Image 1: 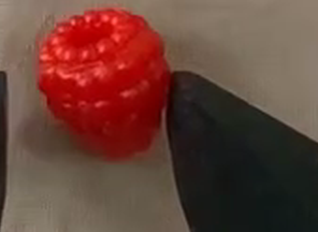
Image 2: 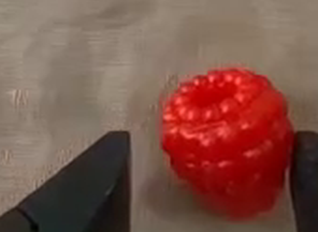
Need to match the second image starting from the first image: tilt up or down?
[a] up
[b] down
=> a
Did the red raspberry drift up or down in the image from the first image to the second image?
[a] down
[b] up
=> a
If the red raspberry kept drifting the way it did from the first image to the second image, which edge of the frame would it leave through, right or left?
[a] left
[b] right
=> b
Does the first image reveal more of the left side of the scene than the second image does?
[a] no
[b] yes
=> a
